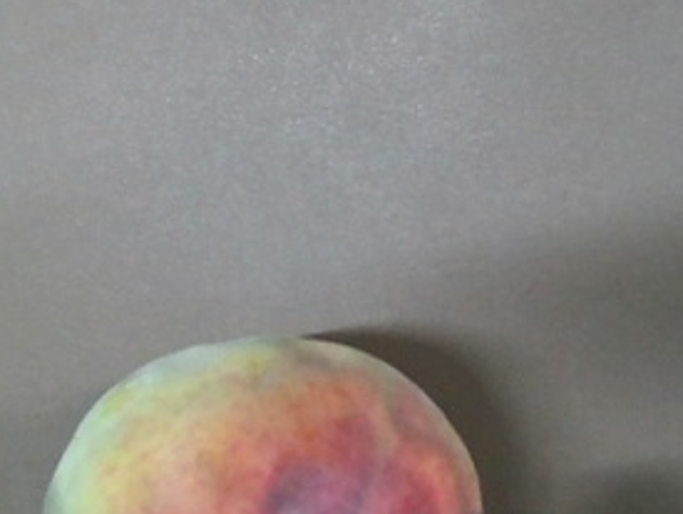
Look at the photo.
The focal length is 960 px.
Give me the direct distance from point (470, 358) to point (669, 63). The real-world distance between point (470, 358) and point (669, 63) is approximately 7 cm.
Say the depth of point (470, 358). From the viewpoint of this photo, point (470, 358) is 20 cm away.
Is the separation between point (346, 73) and the camera under 50 cm? Yes.
